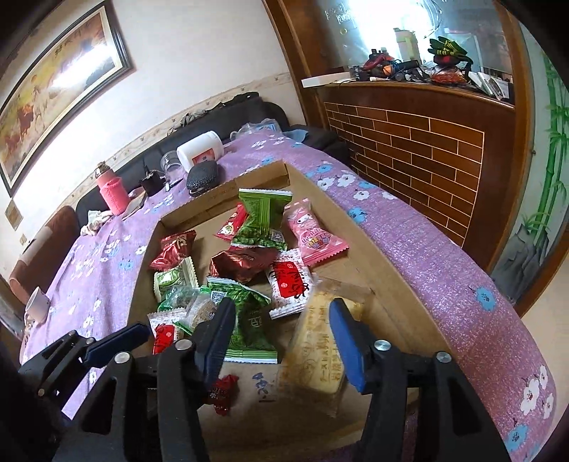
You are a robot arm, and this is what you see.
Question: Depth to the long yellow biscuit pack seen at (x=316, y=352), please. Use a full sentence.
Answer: Measured from the camera, the long yellow biscuit pack seen at (x=316, y=352) is 12 cm away.

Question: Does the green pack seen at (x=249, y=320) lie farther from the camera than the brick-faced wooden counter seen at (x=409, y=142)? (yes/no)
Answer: No

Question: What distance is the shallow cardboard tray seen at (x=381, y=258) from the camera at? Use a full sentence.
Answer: In this image, the depth of the shallow cardboard tray seen at (x=381, y=258) is roughly 13 cm.

